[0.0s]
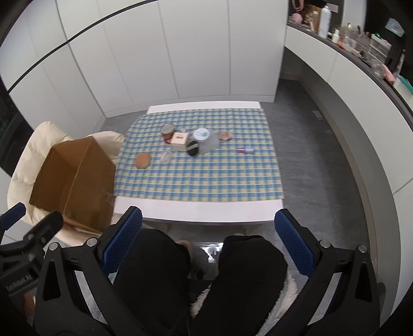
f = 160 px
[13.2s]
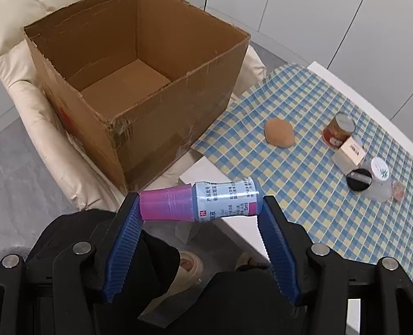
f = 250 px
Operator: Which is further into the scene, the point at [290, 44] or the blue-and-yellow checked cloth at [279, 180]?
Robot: The point at [290, 44]
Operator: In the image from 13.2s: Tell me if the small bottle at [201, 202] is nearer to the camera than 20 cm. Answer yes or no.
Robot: Yes
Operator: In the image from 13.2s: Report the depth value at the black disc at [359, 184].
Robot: 44.0 cm
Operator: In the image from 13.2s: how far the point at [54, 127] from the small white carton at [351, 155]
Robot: 54.4 cm
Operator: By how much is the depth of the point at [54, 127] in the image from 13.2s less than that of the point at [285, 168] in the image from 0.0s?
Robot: 64.2 cm
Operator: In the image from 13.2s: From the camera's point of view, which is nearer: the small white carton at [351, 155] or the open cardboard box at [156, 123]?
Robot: The open cardboard box
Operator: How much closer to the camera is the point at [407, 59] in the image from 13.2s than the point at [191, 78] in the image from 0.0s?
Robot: 36.2 cm
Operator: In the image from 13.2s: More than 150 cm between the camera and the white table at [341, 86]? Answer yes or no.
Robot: No
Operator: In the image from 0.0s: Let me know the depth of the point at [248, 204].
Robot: 44.7 cm
